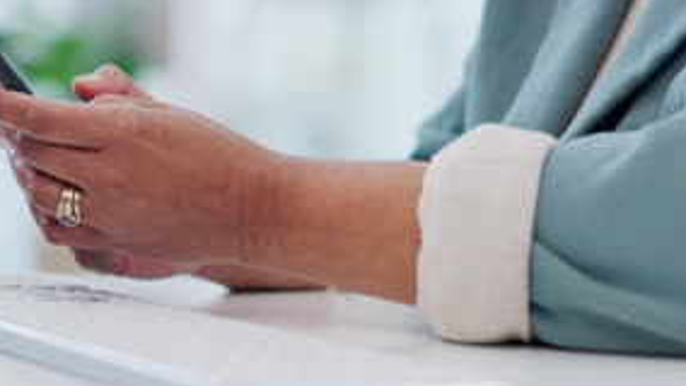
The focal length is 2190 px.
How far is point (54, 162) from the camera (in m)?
1.282
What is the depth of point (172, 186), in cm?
124.4
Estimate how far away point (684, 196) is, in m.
1.157
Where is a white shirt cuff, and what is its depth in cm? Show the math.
Position in the image: (479, 235)
Opposite edges: (464, 341), (493, 126)
Apparent span = sqrt((493 - 464)^2 + (341 - 126)^2) = 217 px
Physical span: about 11.7 cm
Depth = focal length * physical span / apparent span = 2190 * 11.7 / 217 = 118.1 cm
